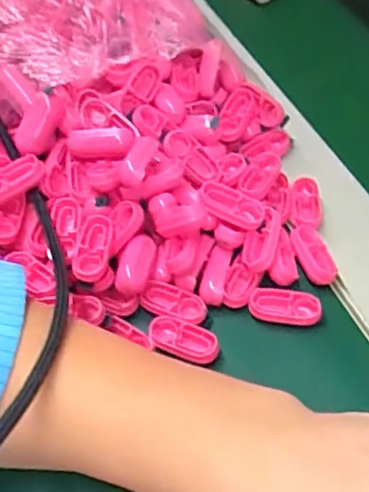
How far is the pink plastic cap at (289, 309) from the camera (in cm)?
29.0
